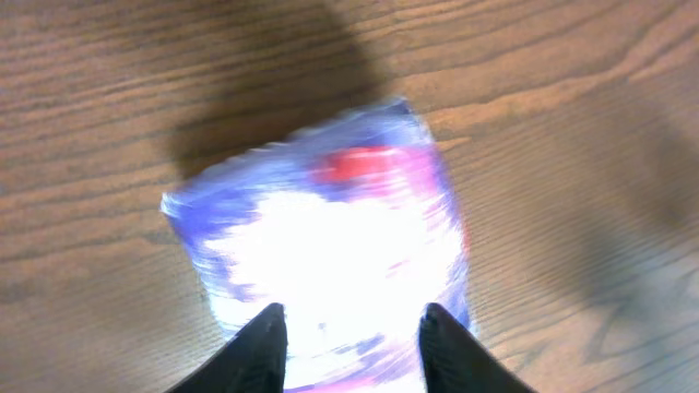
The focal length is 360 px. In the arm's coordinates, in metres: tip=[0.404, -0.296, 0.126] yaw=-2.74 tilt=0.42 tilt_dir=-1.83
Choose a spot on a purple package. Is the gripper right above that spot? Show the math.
Purple package: pixel (317, 223)
Where the gripper would land: (312, 257)
Gap right in the picture ≈ 0.002 m
Gap up in the picture ≈ 0.015 m
Picture right, in the arm's axes = (cos(yaw), sin(yaw)) = (cos(-2.74), sin(-2.74)) = (-0.920, -0.391)
Picture up, in the arm's axes = (-sin(yaw), cos(yaw)) = (0.391, -0.920)
Move = gap right × picture right + gap up × picture up = 0.002 × (-0.920, -0.391) + 0.015 × (0.391, -0.920) = (0.004, -0.015) m
Target = tip + move = (0.404, -0.296) + (0.004, -0.015) = (0.408, -0.311) m
Length of the move = √(0.004² + (-0.015)²) = 0.016 m
Lined up (within 0.02 m)? 0.016 < 0.02, so yes
